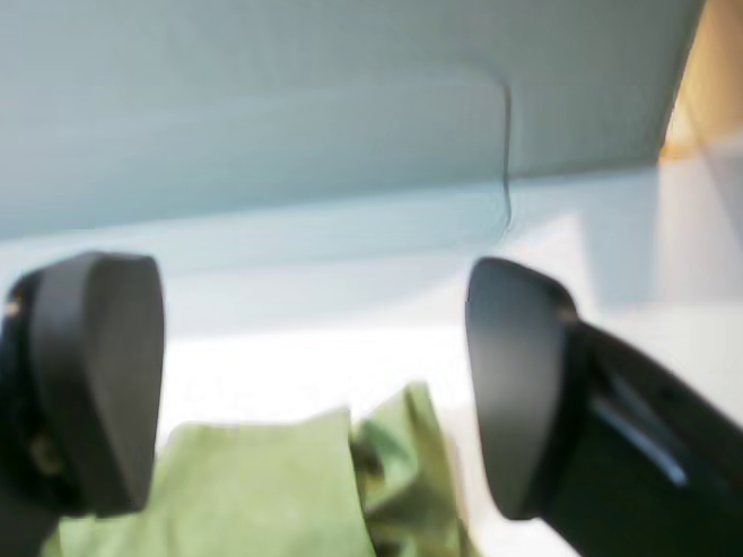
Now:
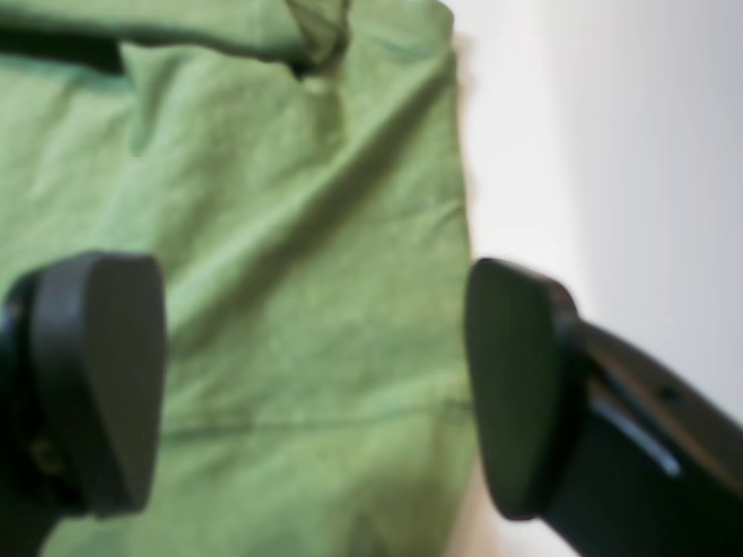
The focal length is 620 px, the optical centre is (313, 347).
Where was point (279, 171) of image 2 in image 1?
out of view
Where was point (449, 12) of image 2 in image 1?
out of view
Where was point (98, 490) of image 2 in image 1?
on the gripper
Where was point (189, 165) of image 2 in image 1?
out of view
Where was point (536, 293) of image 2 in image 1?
on the gripper
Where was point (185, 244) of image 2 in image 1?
out of view
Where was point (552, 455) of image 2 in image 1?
on the gripper
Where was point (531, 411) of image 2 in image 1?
on the gripper
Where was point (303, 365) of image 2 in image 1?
out of view
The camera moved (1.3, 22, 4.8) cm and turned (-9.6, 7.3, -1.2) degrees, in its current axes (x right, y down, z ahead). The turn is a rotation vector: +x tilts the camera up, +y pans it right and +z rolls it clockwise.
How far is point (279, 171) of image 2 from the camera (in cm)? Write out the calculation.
Same point in image 1: out of view, so can't triangulate
Depth by eye ≈ 22.6 cm
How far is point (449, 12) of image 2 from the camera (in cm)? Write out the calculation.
Same point in image 1: out of view, so can't triangulate
Depth by eye ≈ 25.8 cm
